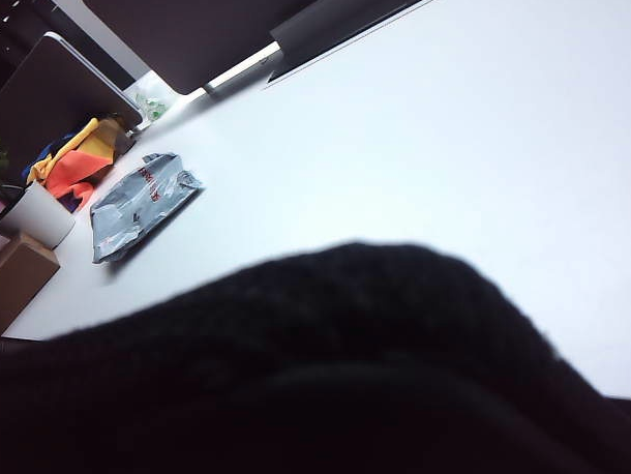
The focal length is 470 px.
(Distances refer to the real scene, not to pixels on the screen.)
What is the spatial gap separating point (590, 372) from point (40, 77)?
1.81m

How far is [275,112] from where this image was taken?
2.745 feet

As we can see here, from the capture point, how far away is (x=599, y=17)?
1.419ft

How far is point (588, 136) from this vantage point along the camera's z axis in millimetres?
350

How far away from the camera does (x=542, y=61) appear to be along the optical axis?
44.3 centimetres

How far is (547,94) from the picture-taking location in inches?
16.10

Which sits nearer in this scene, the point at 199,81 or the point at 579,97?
the point at 579,97

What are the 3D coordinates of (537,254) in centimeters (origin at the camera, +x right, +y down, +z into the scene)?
(14.7, 1.1, 31.2)

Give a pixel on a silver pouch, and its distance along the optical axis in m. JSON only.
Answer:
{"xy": [141, 204], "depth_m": 0.869}

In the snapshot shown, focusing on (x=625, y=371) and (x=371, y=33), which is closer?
(x=625, y=371)

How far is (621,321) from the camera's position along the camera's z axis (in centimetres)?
25.3

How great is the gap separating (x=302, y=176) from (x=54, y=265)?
83.7 centimetres

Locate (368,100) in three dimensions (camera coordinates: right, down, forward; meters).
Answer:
(0.071, -0.182, 0.627)

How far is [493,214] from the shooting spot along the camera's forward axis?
35.8cm

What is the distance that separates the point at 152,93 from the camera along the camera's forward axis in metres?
1.63

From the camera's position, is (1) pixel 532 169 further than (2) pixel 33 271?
No

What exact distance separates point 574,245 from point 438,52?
37.8cm

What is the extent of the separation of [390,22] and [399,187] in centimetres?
43.7
